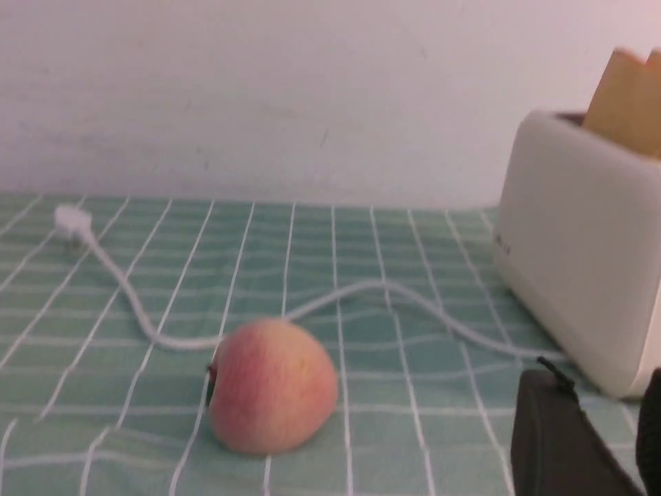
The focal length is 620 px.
Calculate the distance from the peach seen at (x=271, y=386) to the toast seen at (x=647, y=104). (in centimeters) Roughly is fine. roughly 33cm
Roughly how much farther back than the peach seen at (x=271, y=386) is the spot at pixel (x=541, y=95), in centimeters? Roughly is fine. roughly 42cm
Let me check the distance from the spot at pixel (x=540, y=271) to the spot at pixel (x=109, y=474). (in centimeters) Roughly is fine. roughly 35cm
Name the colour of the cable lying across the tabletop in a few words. White
What distance separates the toast seen at (x=647, y=104) from the camera, in centimeters? Roughly is fine. roughly 44cm
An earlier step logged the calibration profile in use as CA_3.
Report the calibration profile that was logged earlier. The calibration profile logged earlier was CA_3.
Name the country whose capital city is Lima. Lima is the capital of Peru.
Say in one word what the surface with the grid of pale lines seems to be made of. Tile
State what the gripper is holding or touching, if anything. The gripper does not appear to be holding or touching anything.
